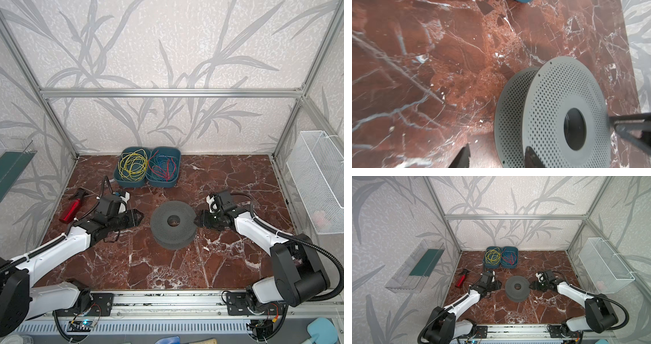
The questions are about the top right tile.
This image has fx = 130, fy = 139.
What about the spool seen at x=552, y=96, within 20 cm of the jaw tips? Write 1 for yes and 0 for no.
1
